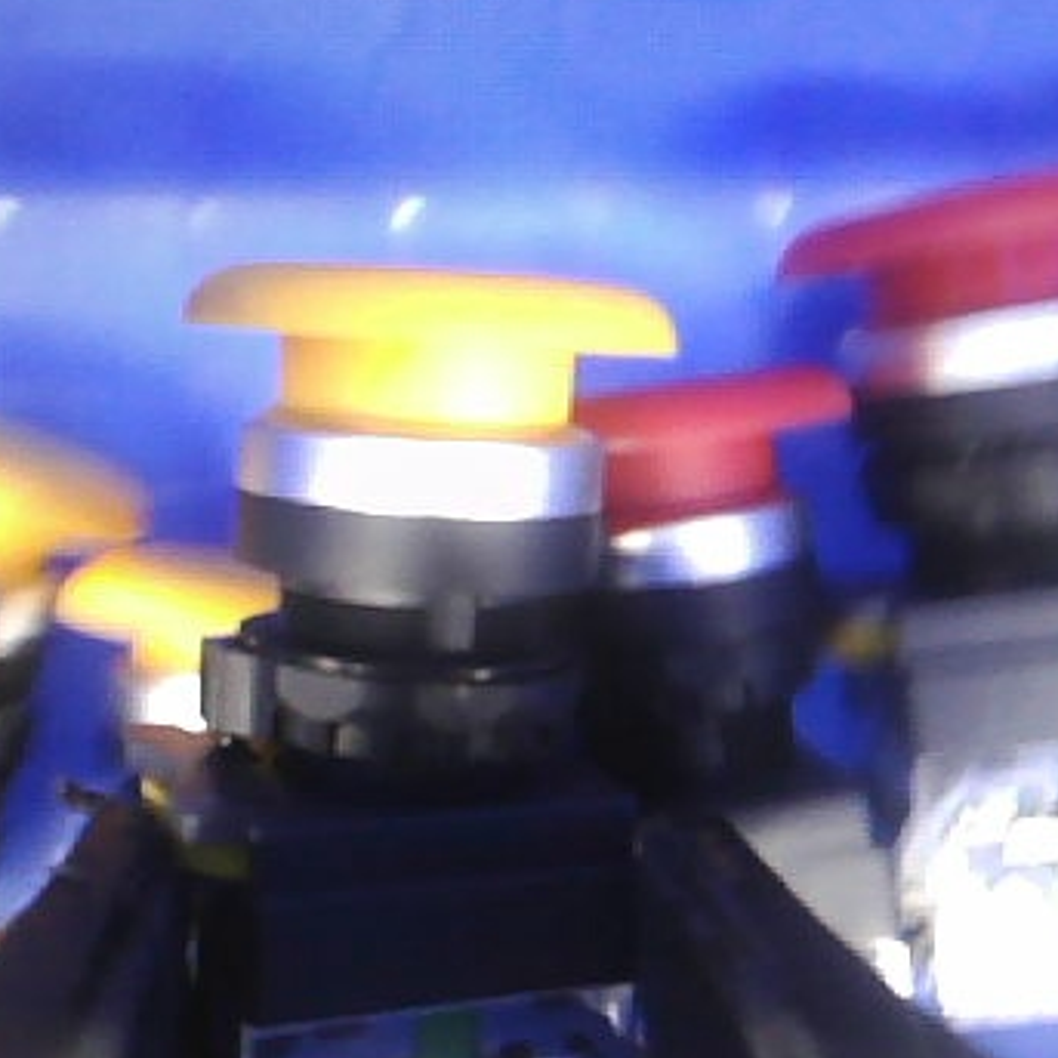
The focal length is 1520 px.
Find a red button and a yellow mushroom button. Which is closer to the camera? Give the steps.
Red button: at (1013, 242), depth: about 13.6 cm
Yellow mushroom button: at (390, 350), depth: about 10.6 cm
Compare the depths: 10.6 < 13.6
Closer to the camera: yellow mushroom button
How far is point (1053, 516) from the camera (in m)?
0.141
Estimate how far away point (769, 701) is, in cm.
13.8
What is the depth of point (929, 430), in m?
0.142
